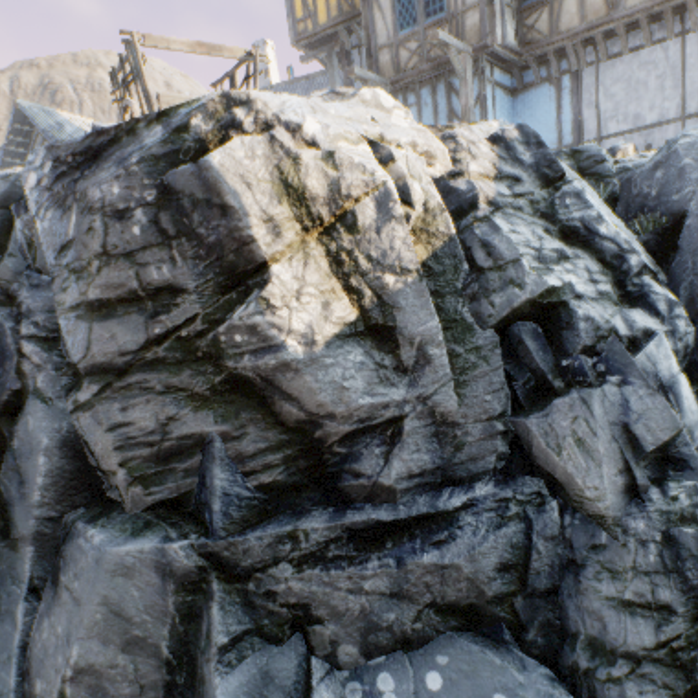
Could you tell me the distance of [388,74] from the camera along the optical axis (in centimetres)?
1722

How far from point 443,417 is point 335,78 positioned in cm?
1803

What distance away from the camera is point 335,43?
21.0 meters

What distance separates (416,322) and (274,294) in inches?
59.5

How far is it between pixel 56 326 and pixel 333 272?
3.42 metres

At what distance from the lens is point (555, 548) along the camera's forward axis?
6076mm

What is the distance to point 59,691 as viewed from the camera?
6512 millimetres

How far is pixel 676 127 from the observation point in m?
13.9

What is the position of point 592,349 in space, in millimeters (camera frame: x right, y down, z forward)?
(2687, 26, 6271)

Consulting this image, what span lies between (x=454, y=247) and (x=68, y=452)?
5026 mm

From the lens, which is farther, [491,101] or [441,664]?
[491,101]

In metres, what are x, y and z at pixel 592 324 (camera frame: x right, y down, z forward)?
(2.68, -0.25, 6.29)

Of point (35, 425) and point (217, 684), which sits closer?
point (217, 684)

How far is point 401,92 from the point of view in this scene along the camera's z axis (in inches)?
679

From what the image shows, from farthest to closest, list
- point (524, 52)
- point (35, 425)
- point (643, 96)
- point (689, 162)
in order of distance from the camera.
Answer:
point (524, 52) > point (643, 96) > point (689, 162) > point (35, 425)

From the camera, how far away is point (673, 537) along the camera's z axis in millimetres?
5610

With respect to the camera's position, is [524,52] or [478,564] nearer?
[478,564]

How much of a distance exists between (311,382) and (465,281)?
207 centimetres

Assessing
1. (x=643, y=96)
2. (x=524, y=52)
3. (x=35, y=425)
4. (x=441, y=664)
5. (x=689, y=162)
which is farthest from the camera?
(x=524, y=52)

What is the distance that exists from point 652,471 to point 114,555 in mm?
5912

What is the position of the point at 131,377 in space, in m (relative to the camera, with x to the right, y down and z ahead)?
(-2.33, 0.35, 6.65)

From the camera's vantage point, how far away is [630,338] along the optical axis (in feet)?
21.1

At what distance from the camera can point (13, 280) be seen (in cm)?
776
